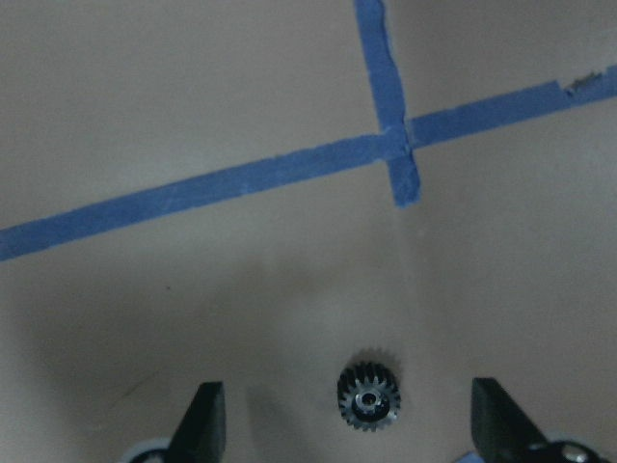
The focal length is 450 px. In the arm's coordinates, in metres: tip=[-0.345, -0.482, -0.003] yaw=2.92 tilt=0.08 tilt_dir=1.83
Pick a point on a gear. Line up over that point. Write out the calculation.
Gear: at (369, 395)
Spot straight below the gripper: (345, 393)
Gap right in the picture ≈ 0.008 m
Gap up in the picture ≈ -0.001 m
Picture right, in the arm's axes = (cos(yaw), sin(yaw)) = (cos(2.92), sin(2.92)) = (-0.976, 0.220)
Picture up, in the arm's axes = (-sin(yaw), cos(yaw)) = (-0.220, -0.976)
Move = gap right · picture right + gap up · picture up = 0.008 · (-0.976, 0.220) + (-0.001) · (-0.220, -0.976) = (-0.008, 0.003) m
New position = tip + move = (-0.345, -0.482) + (-0.008, 0.003) = (-0.353, -0.479) m
Distance to move = √((-0.008)² + 0.003²) = 0.009 m
Lined up before the move (within 0.02 m)? 0.009 < 0.02, so yes
